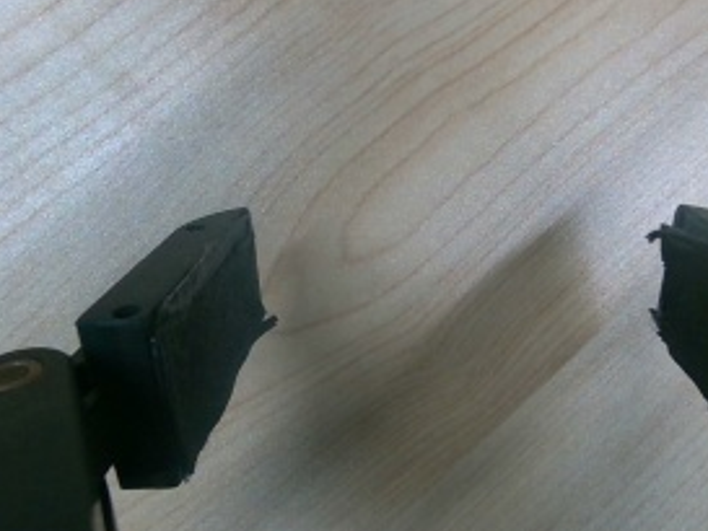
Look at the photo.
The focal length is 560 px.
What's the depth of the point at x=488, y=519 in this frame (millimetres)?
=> 114
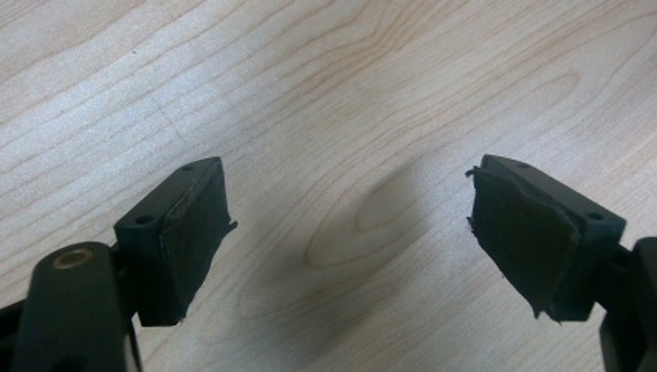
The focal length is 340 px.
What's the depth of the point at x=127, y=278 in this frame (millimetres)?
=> 67
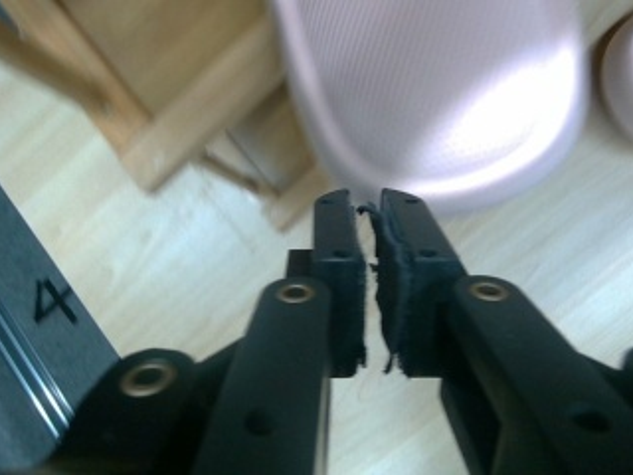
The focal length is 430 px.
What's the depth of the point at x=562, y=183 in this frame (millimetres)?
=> 318
